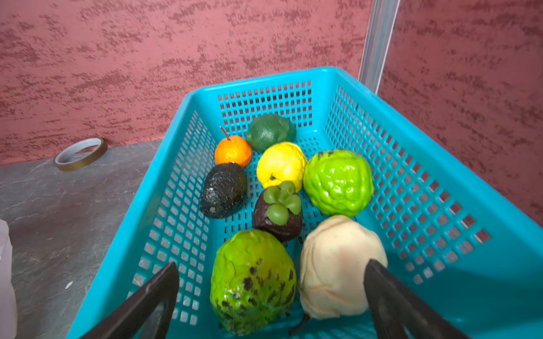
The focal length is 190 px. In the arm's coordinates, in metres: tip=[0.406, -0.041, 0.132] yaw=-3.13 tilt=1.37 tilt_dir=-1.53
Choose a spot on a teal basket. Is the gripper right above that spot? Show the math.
Teal basket: at (412, 175)
Where the gripper would land: (285, 336)
Error right in the image ~ 0.131 m
Error up in the image ~ 0.089 m
Image right, in the arm's axes = (cos(yaw), sin(yaw)) = (cos(-3.13), sin(-3.13)) = (-1.000, -0.012)
Image up, in the arm's axes = (-sin(yaw), cos(yaw)) = (0.012, -1.000)
Move = error right * image right + error up * image up = 0.131 * (-1.000, -0.012) + 0.089 * (0.012, -1.000) = (-0.130, -0.091) m
Goal = tip + move = (0.406, -0.041) + (-0.130, -0.091) = (0.276, -0.132) m
Length of the move = sqrt((-0.130)**2 + (-0.091)**2) = 0.159 m
Lined up (within 0.02 m)? 0.159 >= 0.02, so no
